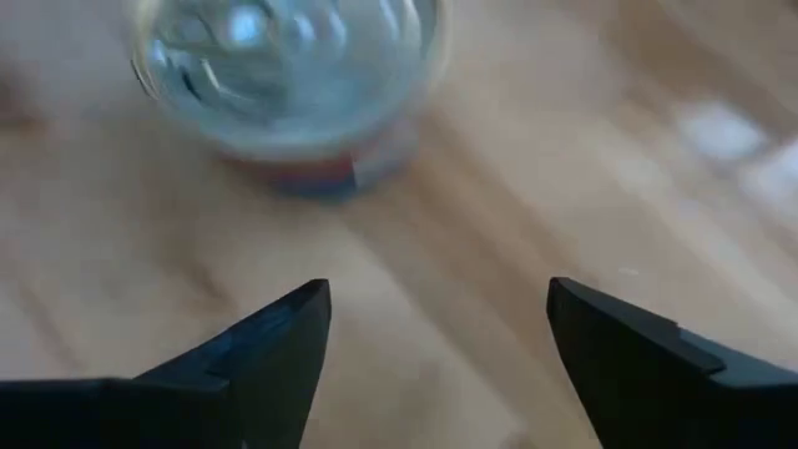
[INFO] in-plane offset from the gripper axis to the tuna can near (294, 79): 41 mm to the left and 54 mm up
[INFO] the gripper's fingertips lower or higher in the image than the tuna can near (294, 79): lower
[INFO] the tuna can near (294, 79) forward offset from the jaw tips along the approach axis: 19 mm
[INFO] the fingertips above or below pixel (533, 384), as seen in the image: above
